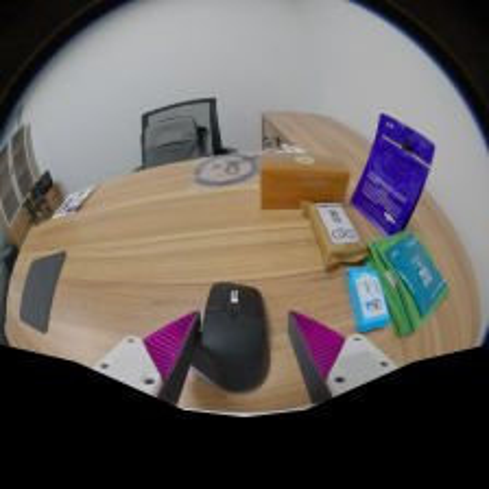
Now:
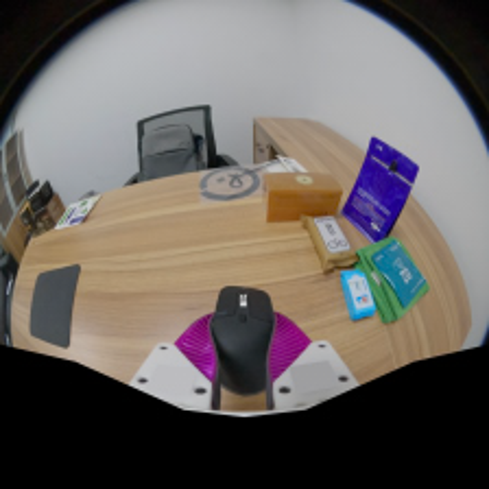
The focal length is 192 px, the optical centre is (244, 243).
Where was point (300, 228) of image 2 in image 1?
[300, 216]
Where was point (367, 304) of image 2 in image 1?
[379, 312]
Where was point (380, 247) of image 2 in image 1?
[396, 241]
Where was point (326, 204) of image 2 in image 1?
[331, 189]
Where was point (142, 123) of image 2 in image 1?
[147, 116]
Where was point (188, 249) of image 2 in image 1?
[168, 237]
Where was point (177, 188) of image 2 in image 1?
[170, 176]
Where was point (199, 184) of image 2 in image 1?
[194, 171]
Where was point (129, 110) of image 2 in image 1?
[137, 105]
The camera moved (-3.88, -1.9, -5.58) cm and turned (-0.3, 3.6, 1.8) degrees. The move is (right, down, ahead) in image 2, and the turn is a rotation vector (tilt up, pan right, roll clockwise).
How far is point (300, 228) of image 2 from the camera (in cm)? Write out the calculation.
Match in image 1: (300, 216)
Lens distortion: small
Without the rotation = (300, 216) rotated by (0.3, -3.6, -1.8) degrees = (286, 214)
Shift in x = 286 - 300 = -14 px
Pixels from centre = 286 - 244 = 42 px
Depth = (focal length · move right - pixels from centre · move ahead) / shift = (192 · (-3.88) - 42 · (-5.58)) / (-14) = (-744.96 - (-234.36)) / (-14) = -510.6 / (-14) = 36.5 cm
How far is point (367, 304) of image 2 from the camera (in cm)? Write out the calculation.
Match in image 1: (379, 312)
Lens distortion: too large to triangulate
Estimated depth ≈ 23.4 cm
